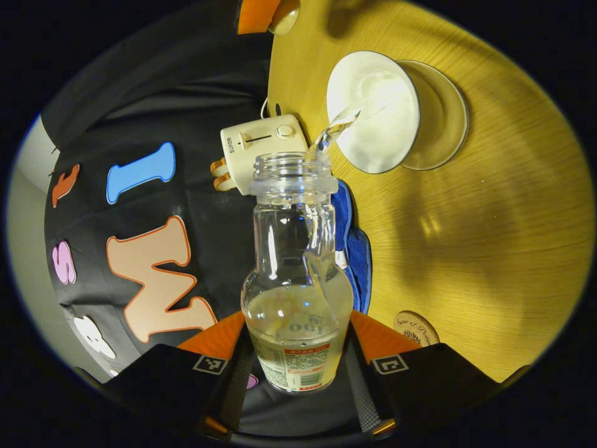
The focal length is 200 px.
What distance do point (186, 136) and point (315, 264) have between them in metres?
0.71

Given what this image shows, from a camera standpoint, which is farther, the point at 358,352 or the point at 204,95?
the point at 204,95

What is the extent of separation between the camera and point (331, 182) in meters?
0.09

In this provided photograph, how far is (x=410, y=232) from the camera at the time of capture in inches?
6.99

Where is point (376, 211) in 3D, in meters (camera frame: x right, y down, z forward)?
(0.095, -0.017, 0.229)

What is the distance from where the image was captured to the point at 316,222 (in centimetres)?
8.7

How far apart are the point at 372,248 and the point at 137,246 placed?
0.60 metres

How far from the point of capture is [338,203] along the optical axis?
293mm

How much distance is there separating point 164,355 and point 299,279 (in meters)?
0.08

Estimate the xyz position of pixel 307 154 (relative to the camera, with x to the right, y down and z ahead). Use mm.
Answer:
(4, -35, 83)

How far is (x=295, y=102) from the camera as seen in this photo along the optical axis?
355mm

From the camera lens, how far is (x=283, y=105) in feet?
1.43

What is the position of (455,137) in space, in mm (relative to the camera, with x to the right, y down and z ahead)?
(106, -67, 91)

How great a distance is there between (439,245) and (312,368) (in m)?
0.15

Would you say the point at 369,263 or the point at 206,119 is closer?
the point at 369,263

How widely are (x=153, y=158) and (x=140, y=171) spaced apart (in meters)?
0.07

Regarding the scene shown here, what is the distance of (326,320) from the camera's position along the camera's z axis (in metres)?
0.08

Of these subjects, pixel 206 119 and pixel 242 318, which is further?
pixel 206 119

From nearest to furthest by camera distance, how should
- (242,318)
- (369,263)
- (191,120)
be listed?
1. (242,318)
2. (369,263)
3. (191,120)

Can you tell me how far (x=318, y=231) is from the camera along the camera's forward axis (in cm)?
8.8

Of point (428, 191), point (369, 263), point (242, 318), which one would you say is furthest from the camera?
point (369, 263)

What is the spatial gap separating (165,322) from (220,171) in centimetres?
50.2

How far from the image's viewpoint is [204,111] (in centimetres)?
57.6
